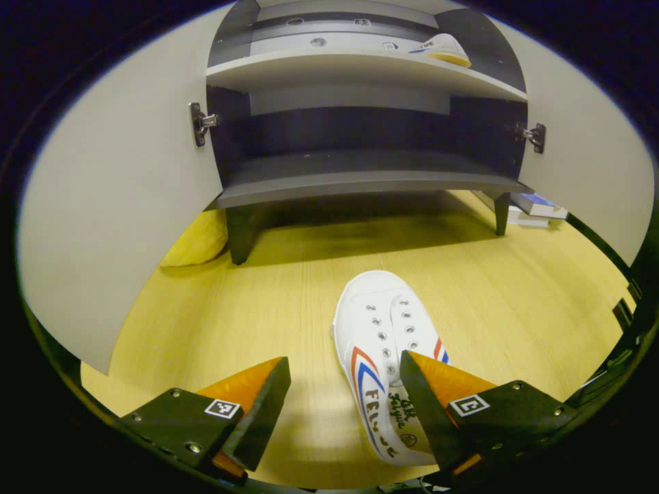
Could you estimate how far the shoe cabinet at (366, 182) is from the camera?
a. 72 centimetres
b. 24 centimetres
c. 14 centimetres
d. 41 centimetres
Answer:
b.
What's the depth of the yellow cushion at (196, 240) in this frame?
a. 15 centimetres
b. 28 centimetres
c. 8 centimetres
d. 52 centimetres
Answer:
b.
What's the depth of the point at (218, 227) in this frame?
a. 7 centimetres
b. 30 centimetres
c. 14 centimetres
d. 3 centimetres
Answer:
b.
Need the closer of the point at (182, 125) and the point at (269, 279) to the camera.
a. the point at (269, 279)
b. the point at (182, 125)
Answer:
b.
How far into the scene is the point at (434, 254), counting from the camera?
a. 59 centimetres
b. 30 centimetres
c. 16 centimetres
d. 115 centimetres
Answer:
b.
